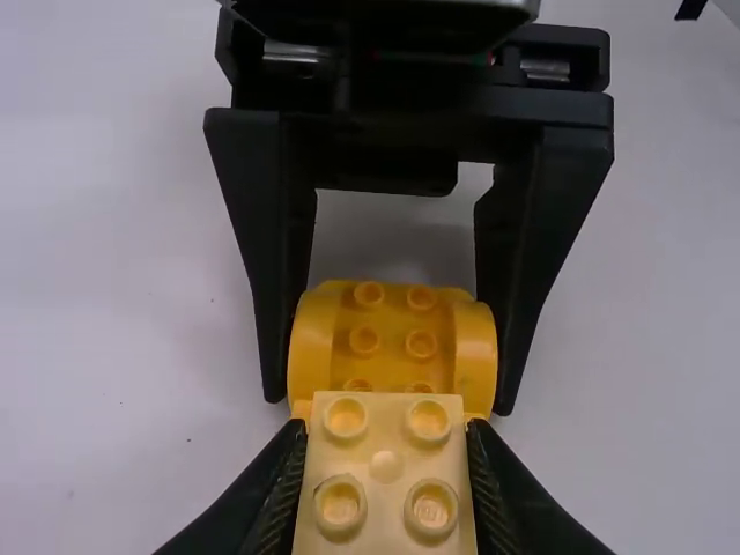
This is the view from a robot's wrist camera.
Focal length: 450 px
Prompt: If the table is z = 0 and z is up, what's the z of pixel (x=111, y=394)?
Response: Approximately 0 mm

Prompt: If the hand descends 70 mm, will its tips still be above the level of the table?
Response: No

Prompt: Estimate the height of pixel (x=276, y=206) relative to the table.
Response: Approximately 54 mm

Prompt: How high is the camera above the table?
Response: Approximately 135 mm

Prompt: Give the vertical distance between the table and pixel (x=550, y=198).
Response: Approximately 61 mm

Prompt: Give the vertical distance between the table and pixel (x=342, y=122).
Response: Approximately 68 mm

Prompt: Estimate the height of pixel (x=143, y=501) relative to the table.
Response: Approximately 0 mm

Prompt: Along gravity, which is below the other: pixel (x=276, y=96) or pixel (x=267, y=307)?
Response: Pixel (x=267, y=307)

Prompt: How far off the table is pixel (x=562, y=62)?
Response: Approximately 79 mm

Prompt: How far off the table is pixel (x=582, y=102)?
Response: Approximately 77 mm

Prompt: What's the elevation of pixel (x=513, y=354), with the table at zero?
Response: Approximately 23 mm

